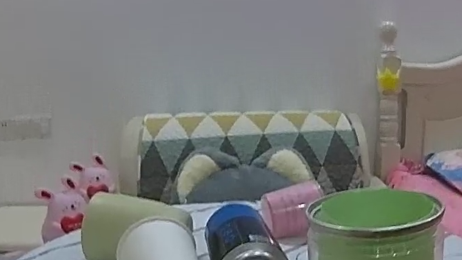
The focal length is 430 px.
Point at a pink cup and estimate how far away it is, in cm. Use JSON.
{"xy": [283, 206], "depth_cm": 49.6}
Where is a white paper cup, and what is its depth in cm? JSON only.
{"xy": [156, 253], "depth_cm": 33.1}
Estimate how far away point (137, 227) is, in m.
0.367
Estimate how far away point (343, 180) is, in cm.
121.2
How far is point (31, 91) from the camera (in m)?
1.406
